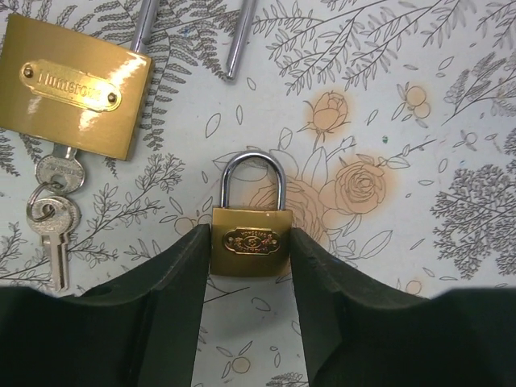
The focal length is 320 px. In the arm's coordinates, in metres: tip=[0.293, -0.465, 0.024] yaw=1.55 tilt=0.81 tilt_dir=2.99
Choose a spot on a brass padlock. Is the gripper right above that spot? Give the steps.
Brass padlock: at (250, 237)
Where the gripper would land: (248, 234)
Error right in the image ≈ -0.001 m
Error up in the image ≈ 0.001 m
Image right, in the arm's axes = (cos(yaw), sin(yaw)) = (cos(1.55), sin(1.55)) = (0.021, 1.000)
Image up, in the arm's axes = (-sin(yaw), cos(yaw)) = (-1.000, 0.021)
Move = error right * image right + error up * image up = -0.001 * (0.021, 1.000) + 0.001 * (-1.000, 0.021) = (-0.001, -0.001) m
New position = tip + move = (0.293, -0.465) + (-0.001, -0.001) = (0.292, -0.466) m
Length of the move = sqrt((-0.001)^2 + (-0.001)^2) = 0.001 m
Lined up (within 0.02 m)? 0.001 < 0.02, so yes
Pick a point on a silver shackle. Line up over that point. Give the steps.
Silver shackle: at (240, 157)
Where the gripper would land: (248, 234)
Error right in the image ≈ -0.004 m
Error up in the image ≈ 0.036 m
Image right, in the arm's axes = (cos(yaw), sin(yaw)) = (cos(1.55), sin(1.55)) = (0.021, 1.000)
Image up, in the arm's axes = (-sin(yaw), cos(yaw)) = (-1.000, 0.021)
Move = error right * image right + error up * image up = -0.004 * (0.021, 1.000) + 0.036 * (-1.000, 0.021) = (-0.036, -0.003) m
New position = tip + move = (0.293, -0.465) + (-0.036, -0.003) = (0.257, -0.468) m
Length of the move = sqrt((-0.036)^2 + (-0.003)^2) = 0.036 m
Already lined up (within 0.02 m)? 0.036 >= 0.02, so no
